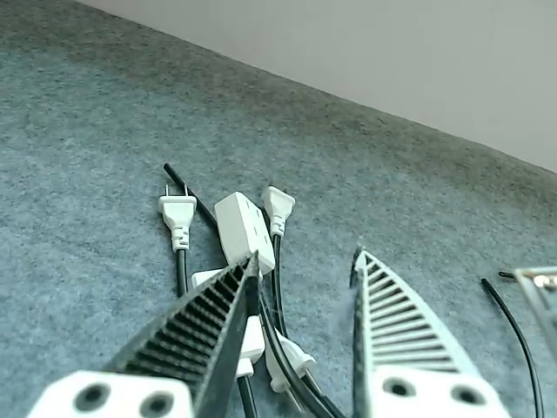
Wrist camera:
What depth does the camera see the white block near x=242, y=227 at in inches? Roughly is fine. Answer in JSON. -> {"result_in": 9}
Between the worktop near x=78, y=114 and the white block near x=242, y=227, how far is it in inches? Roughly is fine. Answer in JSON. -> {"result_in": 7}
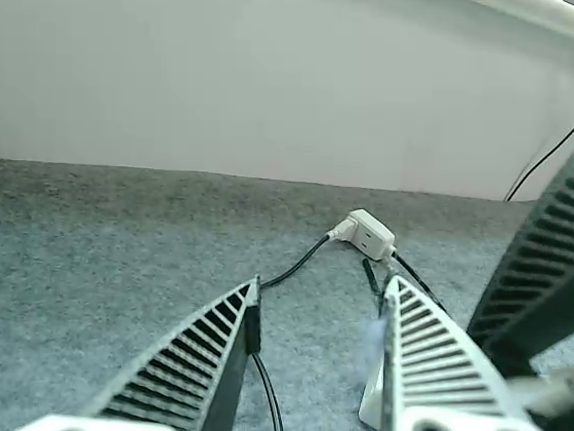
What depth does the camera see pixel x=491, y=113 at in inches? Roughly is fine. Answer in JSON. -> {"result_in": 31}
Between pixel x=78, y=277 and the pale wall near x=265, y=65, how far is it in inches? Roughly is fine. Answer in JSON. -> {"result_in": 13}
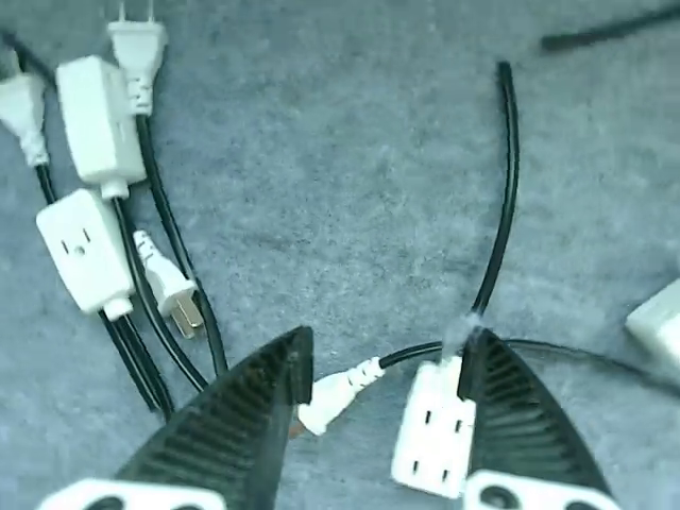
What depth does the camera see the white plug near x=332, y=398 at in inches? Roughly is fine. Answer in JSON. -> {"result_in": 8}
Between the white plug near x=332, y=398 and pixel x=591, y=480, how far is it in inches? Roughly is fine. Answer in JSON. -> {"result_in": 5}
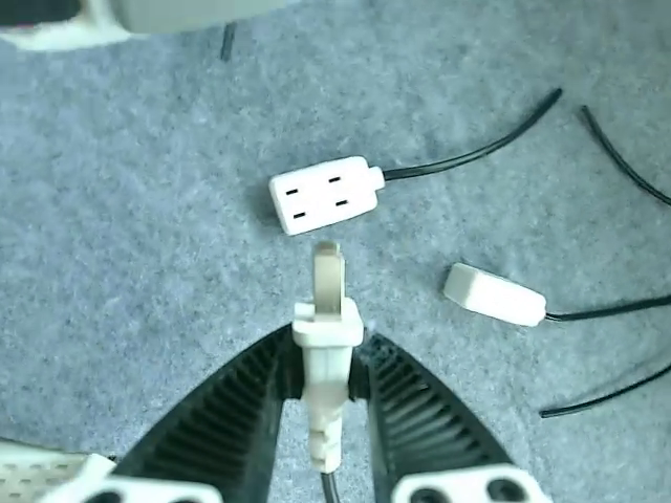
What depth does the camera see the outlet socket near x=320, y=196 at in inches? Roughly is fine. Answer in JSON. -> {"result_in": 9}
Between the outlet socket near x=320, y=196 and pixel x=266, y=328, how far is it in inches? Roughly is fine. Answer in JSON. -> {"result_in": 3}
